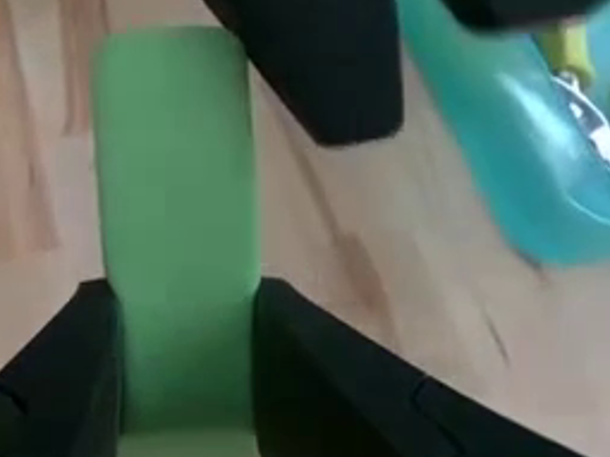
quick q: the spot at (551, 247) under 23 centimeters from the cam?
no
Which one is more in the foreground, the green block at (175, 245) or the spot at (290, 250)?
the green block at (175, 245)
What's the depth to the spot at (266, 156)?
31.2 centimeters
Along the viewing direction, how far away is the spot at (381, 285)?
29.7 centimeters
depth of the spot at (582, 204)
27.6 centimeters
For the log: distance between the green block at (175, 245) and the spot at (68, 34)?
24.6 centimeters
